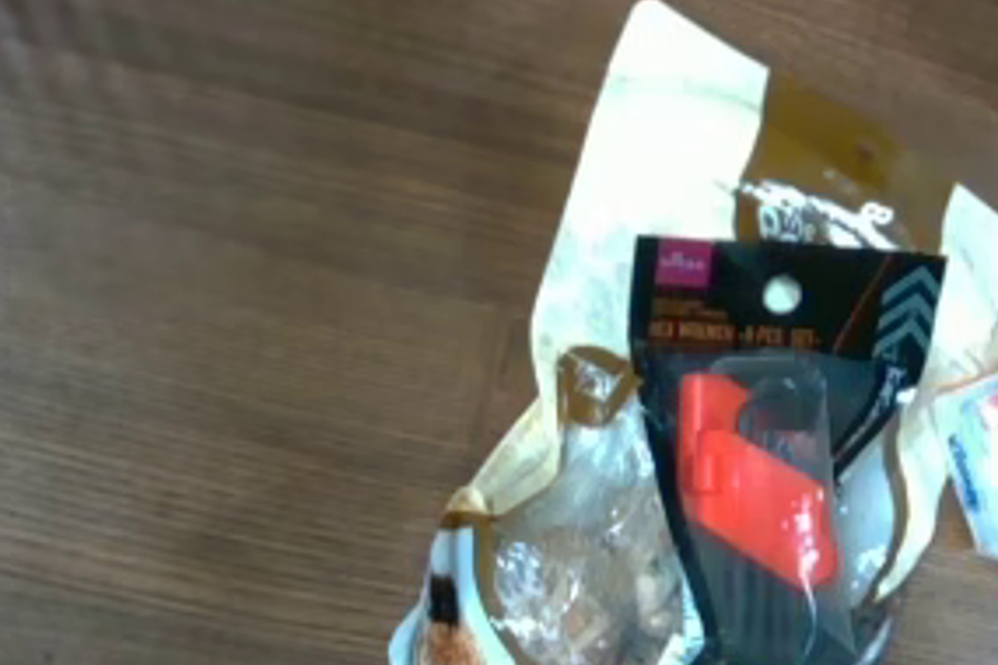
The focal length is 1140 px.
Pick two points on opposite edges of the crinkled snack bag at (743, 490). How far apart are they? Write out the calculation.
Actual size: about 12.3 cm
Edges: (533, 405), (916, 560)
Size in the image = sqrt((916 - 533)^2 + (560 - 405)^2) = 413 px
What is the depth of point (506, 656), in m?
0.288
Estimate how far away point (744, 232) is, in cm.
30.1
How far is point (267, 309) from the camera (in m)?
0.306
